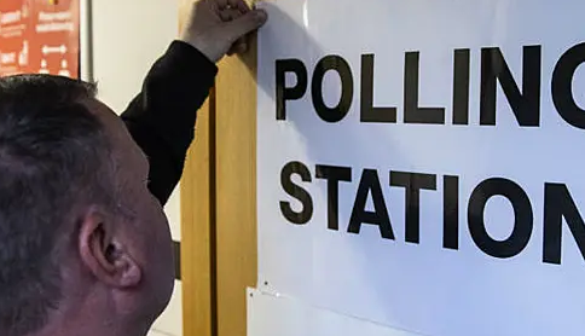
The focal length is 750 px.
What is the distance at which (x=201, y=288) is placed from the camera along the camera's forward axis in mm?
1405

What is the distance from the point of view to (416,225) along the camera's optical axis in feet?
3.50

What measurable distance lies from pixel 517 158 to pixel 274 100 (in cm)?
45

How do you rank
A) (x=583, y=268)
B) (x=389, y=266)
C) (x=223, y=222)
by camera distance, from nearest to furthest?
(x=583, y=268) < (x=389, y=266) < (x=223, y=222)

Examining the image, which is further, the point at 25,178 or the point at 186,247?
the point at 186,247

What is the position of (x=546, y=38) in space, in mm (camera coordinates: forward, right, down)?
(906, 316, -161)

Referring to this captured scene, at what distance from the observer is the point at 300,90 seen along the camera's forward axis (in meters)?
1.20

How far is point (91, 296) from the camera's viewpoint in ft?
2.64

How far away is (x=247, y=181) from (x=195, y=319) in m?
0.31

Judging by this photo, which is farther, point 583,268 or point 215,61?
point 215,61

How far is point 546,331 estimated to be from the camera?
36.6 inches

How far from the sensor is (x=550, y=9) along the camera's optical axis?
0.90m

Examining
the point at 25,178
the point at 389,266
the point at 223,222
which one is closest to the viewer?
the point at 25,178

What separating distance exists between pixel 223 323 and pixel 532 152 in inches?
27.0

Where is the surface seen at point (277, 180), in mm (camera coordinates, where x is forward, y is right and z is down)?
(1247, -24, 21)

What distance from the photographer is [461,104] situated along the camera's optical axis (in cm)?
100

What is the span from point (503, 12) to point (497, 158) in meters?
0.19

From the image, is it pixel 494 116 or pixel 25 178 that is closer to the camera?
pixel 25 178

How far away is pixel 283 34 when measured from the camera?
1.22 m

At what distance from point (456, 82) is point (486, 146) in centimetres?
10

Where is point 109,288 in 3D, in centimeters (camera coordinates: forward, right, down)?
(82, -20, 13)

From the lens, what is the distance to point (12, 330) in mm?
775

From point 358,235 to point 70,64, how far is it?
127cm
